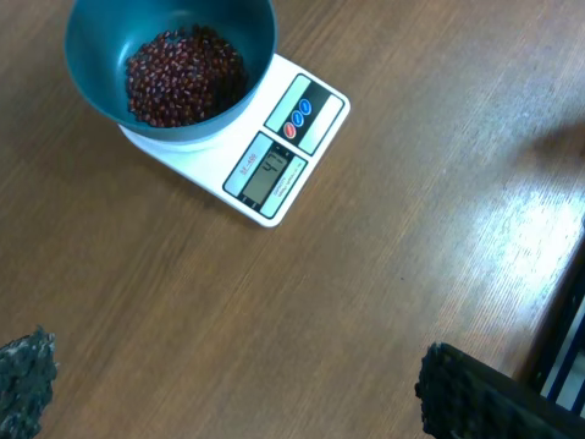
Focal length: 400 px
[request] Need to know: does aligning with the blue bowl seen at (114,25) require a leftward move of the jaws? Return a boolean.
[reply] True
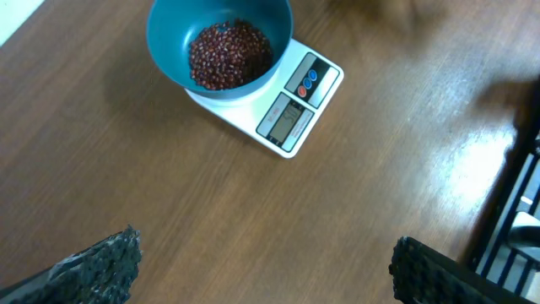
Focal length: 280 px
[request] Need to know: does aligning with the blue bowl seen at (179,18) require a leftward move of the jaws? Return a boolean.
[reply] True
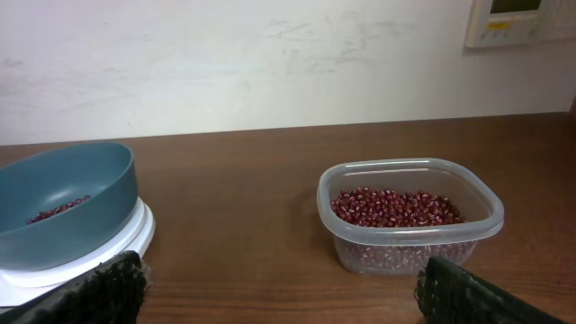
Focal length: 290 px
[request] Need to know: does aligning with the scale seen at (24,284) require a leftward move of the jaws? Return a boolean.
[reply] True
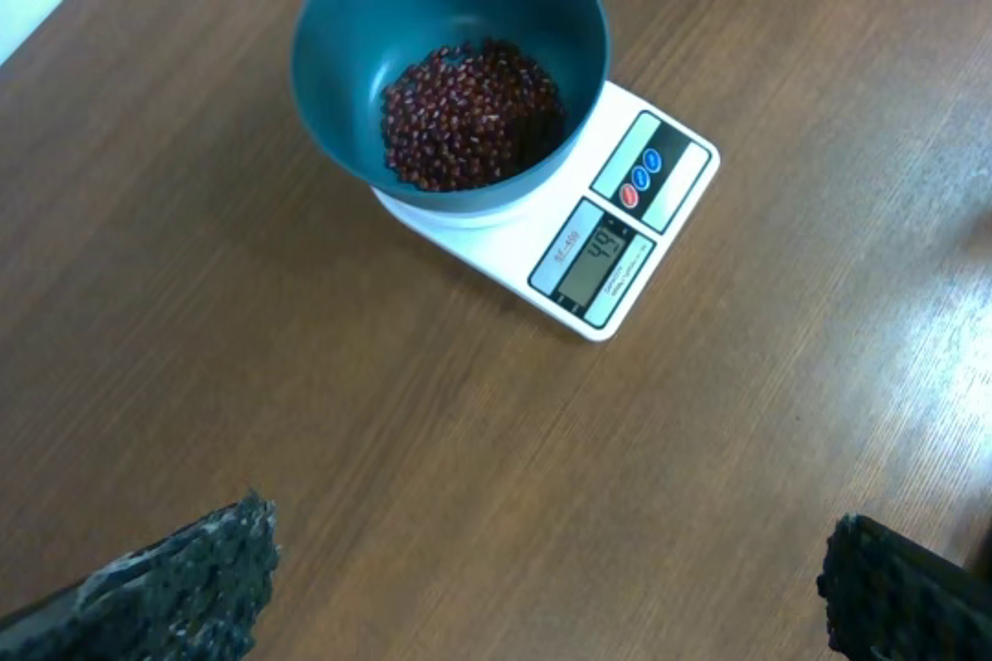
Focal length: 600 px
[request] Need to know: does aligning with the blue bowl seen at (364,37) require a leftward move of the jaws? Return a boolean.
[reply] True
